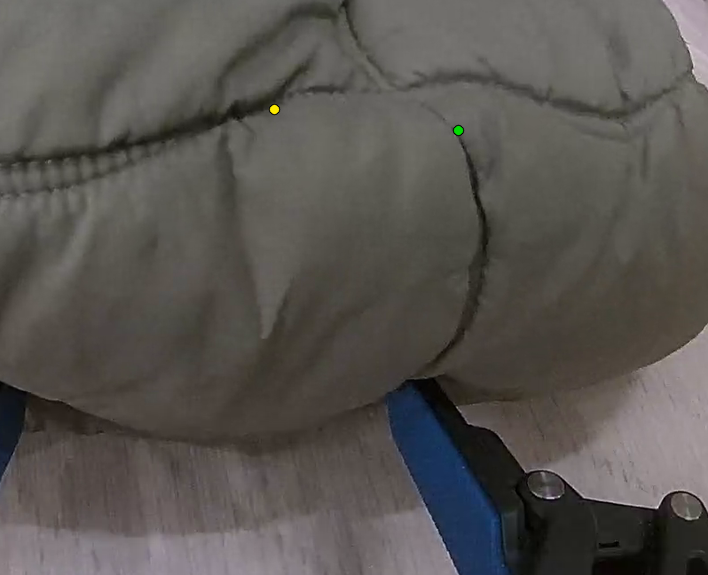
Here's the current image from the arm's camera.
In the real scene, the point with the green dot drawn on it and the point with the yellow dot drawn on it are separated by 3 cm, point to point.
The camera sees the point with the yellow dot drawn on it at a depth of 8 cm.
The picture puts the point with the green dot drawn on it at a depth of 8 cm.
